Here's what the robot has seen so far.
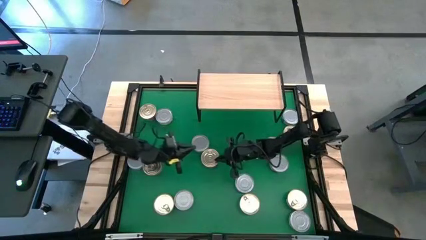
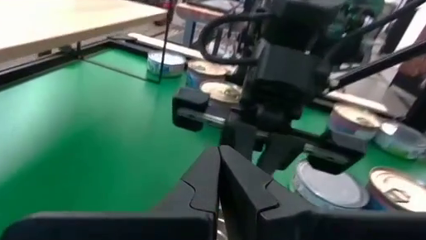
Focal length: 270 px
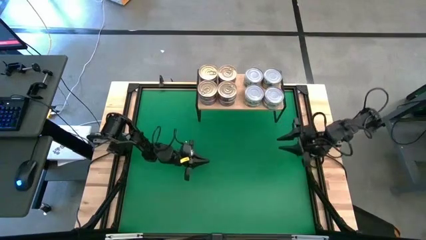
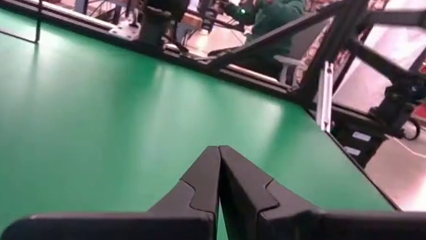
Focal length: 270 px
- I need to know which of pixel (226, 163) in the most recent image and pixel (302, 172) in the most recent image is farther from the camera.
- Pixel (302, 172) in the most recent image.
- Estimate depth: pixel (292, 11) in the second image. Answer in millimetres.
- 217 millimetres.
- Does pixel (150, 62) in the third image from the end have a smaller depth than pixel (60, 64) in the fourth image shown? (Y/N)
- N.
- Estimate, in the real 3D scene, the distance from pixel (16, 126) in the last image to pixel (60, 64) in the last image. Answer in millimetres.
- 163 millimetres.
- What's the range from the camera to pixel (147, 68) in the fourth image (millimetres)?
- 474 millimetres.
